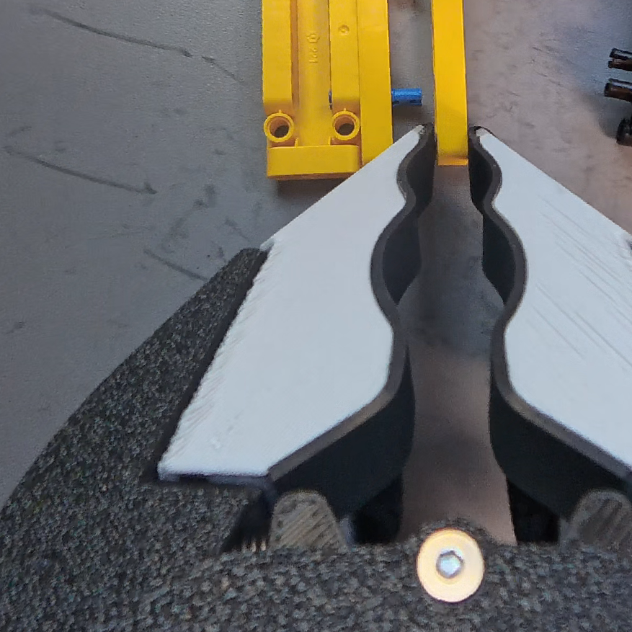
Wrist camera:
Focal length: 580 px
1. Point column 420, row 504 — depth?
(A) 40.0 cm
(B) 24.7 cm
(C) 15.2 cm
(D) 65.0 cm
C
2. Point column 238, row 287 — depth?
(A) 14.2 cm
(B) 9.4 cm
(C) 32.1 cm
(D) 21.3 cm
B
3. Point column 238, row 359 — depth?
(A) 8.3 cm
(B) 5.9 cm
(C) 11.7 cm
A
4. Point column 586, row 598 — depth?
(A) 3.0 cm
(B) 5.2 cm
B
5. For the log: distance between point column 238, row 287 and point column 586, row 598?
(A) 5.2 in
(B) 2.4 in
B
